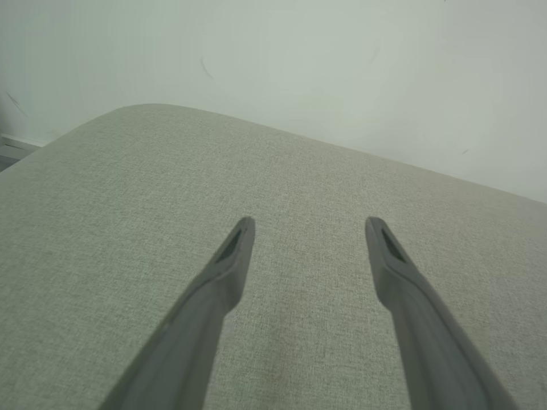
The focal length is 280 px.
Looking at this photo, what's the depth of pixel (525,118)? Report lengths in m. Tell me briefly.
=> Close to 0.485m.
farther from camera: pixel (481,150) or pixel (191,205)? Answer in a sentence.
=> My answer is pixel (481,150).
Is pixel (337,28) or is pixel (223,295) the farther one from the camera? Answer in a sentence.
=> It would be pixel (337,28).
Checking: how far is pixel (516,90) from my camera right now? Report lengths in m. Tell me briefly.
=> Depth: 0.458m.
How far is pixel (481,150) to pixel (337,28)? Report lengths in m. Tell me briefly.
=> Best guess: 0.396m.
